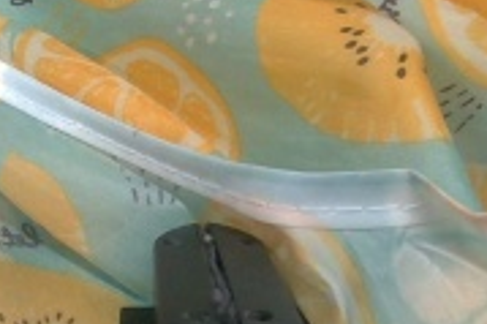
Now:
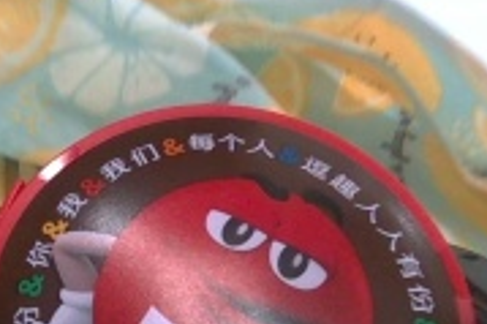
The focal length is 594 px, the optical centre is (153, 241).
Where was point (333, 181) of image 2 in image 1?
out of view
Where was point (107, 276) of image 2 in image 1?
out of view
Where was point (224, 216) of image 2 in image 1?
out of view
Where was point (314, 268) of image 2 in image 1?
out of view
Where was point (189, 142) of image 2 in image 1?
out of view
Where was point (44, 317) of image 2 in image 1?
out of view
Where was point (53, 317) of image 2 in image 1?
out of view
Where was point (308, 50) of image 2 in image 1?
out of view
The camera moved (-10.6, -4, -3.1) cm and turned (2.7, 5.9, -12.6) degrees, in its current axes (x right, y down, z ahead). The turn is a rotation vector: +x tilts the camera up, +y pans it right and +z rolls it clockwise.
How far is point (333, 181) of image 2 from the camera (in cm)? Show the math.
In image 1: out of view, so can't triangulate
Depth by eye ≈ 8.2 cm
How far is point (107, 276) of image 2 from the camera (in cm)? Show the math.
In image 1: out of view, so can't triangulate
Depth by eye ≈ 7.7 cm
